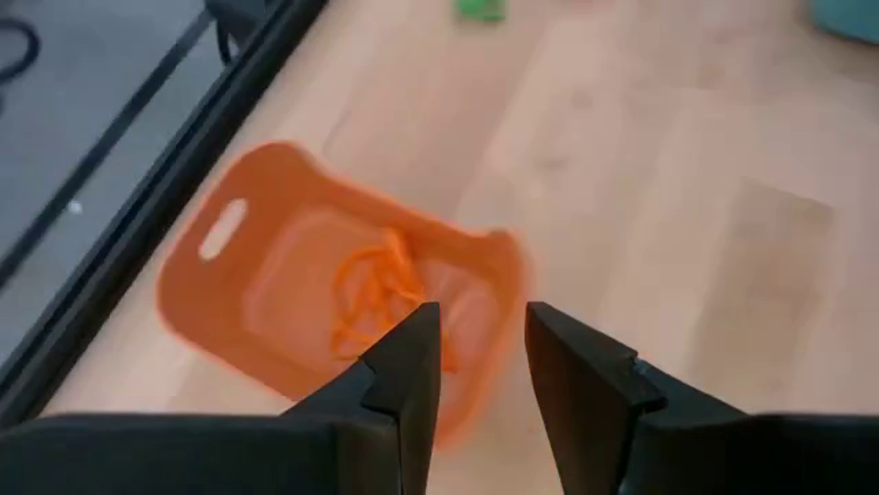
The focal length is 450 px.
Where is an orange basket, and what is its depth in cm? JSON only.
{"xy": [326, 300], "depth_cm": 24.3}
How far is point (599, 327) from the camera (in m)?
0.228
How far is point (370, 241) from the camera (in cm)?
25.1
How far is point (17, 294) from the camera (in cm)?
120.8
